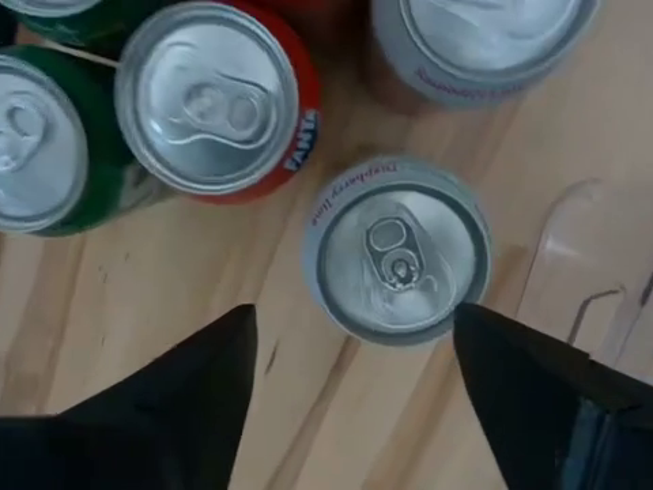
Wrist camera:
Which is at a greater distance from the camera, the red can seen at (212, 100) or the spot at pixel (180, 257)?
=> the spot at pixel (180, 257)
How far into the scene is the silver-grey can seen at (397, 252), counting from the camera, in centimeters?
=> 13.7cm
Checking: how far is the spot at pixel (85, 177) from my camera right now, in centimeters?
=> 13.6cm
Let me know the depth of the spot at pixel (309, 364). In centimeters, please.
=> 28.3cm
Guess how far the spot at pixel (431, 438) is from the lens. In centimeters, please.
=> 29.4cm
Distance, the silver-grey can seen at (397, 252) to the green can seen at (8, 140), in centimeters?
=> 12.6cm
